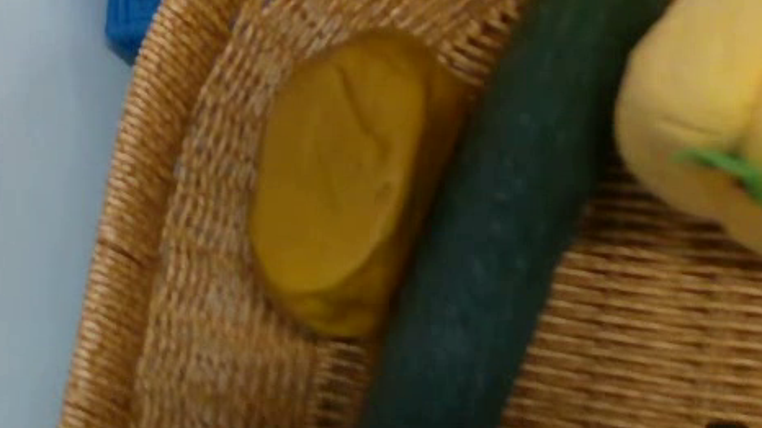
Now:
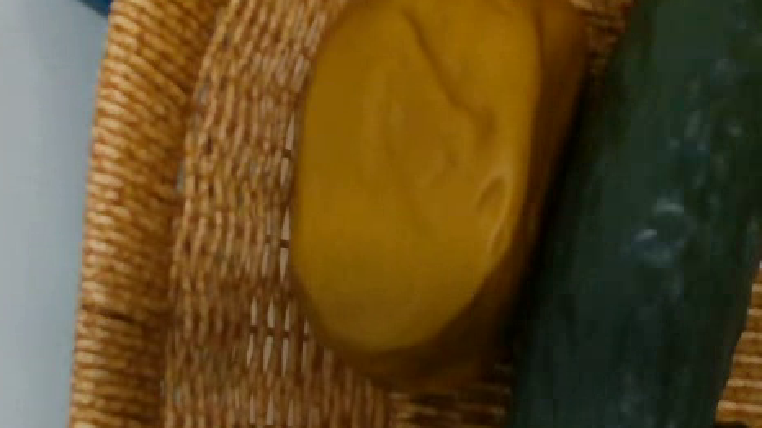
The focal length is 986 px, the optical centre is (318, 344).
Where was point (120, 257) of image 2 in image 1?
[128, 211]
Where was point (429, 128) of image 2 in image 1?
[348, 145]
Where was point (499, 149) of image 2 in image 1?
[392, 163]
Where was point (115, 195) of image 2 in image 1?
[129, 168]
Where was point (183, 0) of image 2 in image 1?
[191, 45]
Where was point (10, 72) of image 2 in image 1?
[54, 102]
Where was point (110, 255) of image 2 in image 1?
[121, 209]
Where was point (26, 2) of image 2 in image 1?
[74, 49]
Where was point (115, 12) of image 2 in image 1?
[143, 46]
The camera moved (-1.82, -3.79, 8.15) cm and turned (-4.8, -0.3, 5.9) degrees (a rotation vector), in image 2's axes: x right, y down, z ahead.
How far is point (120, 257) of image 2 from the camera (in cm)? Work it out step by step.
Match in image 1: (128, 211)
Lens distortion: small
Corrected for the turn = (128, 211) rotated by (4.8, 0.3, -5.9) degrees = (114, 146)
Parallax in y = 146 - 257 = -111 px
Pixels from centre = 146 - 344 = -198 px
Depth = (focal length * move down - pixels from centre * move ahead) / parallax = (986 * (-3.79) - (-198) * 8.15) / (-111) = (-3736.94 - (-1613.7)) / (-111) = -2123.24 / (-111) = 19.1 cm
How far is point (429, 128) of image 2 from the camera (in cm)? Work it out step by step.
Match in image 1: (348, 145)
Lens distortion: small
Corrected for the turn = (348, 145) rotated by (4.8, 0.3, -5.9) degrees = (328, 55)
Parallax in x = 328 - 429 = -101 px
Pixels from centre = 328 - 318 = 10 px
Depth = (focal length * move right - pixels from centre * move ahead) / parallax = (986 * (-1.82) - 10 * 8.15) / (-101) = (-1794.52 - 81.5) / (-101) = -1876.02 / (-101) = 18.6 cm
